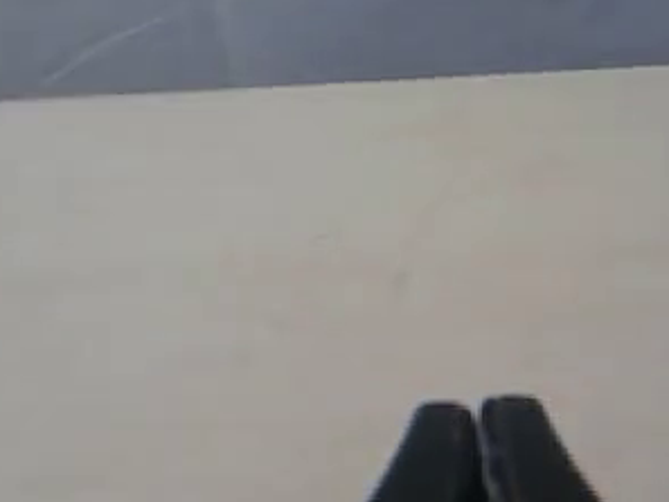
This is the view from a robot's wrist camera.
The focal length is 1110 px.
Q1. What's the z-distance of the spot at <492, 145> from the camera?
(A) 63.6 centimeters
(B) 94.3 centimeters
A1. (A) 63.6 centimeters

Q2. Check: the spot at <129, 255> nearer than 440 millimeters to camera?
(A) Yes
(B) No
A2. (B) No

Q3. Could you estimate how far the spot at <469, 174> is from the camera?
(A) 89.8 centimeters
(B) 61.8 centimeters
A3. (B) 61.8 centimeters

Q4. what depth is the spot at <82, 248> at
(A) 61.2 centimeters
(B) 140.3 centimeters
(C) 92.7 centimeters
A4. (A) 61.2 centimeters

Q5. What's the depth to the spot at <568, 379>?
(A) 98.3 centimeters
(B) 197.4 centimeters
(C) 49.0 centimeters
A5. (C) 49.0 centimeters

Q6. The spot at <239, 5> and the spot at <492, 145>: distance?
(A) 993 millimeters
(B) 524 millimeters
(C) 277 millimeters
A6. (C) 277 millimeters

